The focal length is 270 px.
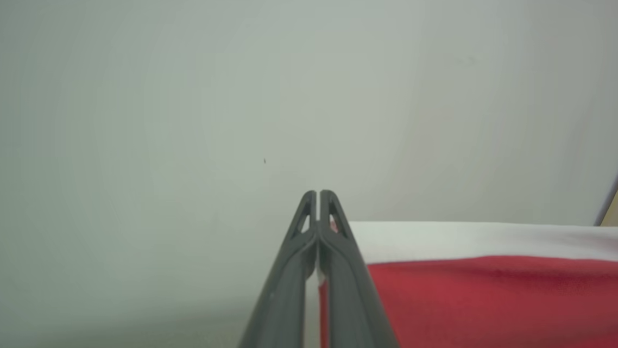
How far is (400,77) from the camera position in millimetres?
506

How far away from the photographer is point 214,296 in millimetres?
533

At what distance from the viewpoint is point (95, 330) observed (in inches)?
18.70

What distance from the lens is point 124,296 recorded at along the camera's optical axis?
0.478 m

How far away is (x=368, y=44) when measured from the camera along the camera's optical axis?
1.542 feet

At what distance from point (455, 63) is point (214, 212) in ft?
1.819

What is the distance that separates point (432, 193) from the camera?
61.9 centimetres

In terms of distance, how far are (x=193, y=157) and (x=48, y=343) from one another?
459 mm

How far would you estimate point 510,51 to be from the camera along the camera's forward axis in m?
0.541

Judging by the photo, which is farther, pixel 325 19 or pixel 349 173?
pixel 349 173

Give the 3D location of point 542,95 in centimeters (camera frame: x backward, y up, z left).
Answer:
(-60.9, 19.0, -56.4)

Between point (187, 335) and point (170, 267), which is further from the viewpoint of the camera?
point (170, 267)

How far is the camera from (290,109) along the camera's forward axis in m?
0.473

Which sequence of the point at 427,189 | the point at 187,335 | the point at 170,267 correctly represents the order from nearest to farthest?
the point at 187,335 → the point at 170,267 → the point at 427,189

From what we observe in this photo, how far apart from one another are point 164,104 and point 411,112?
17.81 inches

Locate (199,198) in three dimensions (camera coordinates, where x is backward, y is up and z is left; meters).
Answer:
(-0.476, -0.044, 0.197)

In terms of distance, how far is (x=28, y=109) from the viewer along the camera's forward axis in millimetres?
368

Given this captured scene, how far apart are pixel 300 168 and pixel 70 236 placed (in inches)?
16.20

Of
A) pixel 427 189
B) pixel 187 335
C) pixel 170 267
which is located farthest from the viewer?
pixel 427 189

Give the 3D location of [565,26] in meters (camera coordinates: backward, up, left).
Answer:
(-0.546, 0.325, -0.562)

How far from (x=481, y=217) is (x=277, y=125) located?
0.606 m

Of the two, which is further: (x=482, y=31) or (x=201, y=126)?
(x=482, y=31)

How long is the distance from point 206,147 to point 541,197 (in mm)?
926
